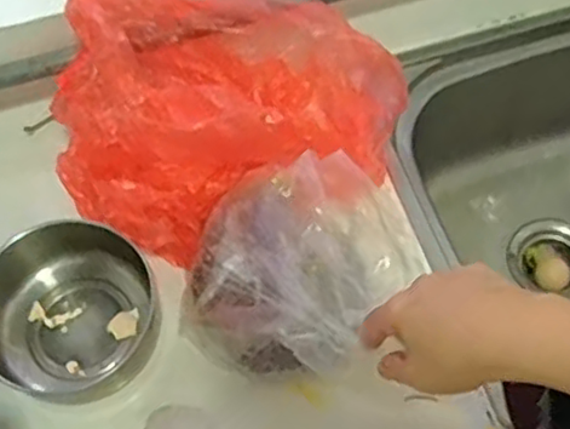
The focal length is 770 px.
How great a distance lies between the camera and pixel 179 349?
0.656 m

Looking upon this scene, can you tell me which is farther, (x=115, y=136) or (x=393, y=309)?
(x=115, y=136)

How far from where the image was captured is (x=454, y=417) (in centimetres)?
60.6

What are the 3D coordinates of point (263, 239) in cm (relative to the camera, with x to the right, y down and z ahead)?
(-1.7, 2.0, 61.0)

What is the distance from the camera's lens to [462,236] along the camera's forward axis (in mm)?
953

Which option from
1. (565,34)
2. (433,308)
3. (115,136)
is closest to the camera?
(433,308)

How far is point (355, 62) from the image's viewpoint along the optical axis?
70.5 centimetres

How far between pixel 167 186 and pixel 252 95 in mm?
143

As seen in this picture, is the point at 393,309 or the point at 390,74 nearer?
the point at 393,309

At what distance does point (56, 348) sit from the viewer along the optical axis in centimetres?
66.0

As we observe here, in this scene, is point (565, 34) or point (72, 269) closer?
point (72, 269)

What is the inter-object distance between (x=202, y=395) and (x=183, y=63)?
30.5 cm

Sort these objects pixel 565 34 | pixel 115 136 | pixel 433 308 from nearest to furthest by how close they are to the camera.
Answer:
pixel 433 308 → pixel 115 136 → pixel 565 34

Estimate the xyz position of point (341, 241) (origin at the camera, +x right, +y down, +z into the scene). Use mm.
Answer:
(47, 23, 623)

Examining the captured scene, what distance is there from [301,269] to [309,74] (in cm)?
24.2

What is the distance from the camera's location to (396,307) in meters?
0.476

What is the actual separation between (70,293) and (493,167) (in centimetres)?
54.1

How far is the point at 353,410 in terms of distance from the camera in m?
0.616

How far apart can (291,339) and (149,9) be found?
332mm

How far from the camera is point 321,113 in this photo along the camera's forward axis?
30.05 inches

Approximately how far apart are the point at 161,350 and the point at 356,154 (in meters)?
0.238

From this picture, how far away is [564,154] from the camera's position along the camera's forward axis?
3.062 feet

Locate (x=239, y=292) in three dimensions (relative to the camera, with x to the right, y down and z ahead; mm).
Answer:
(-36, 63, 612)
